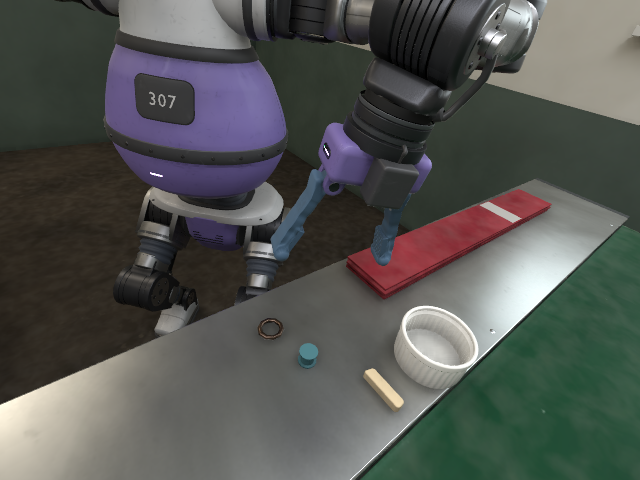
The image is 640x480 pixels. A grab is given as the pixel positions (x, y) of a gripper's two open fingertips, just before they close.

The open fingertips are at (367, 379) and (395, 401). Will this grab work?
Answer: No

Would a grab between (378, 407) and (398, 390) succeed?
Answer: Yes

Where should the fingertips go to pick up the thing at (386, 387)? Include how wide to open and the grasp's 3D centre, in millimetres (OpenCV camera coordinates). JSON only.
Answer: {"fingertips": [[371, 400], [392, 383]], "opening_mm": 35, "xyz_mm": [69, 169, 372]}

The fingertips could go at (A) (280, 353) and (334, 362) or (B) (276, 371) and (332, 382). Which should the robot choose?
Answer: A

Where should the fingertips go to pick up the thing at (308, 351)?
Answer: [[289, 355], [324, 363]]

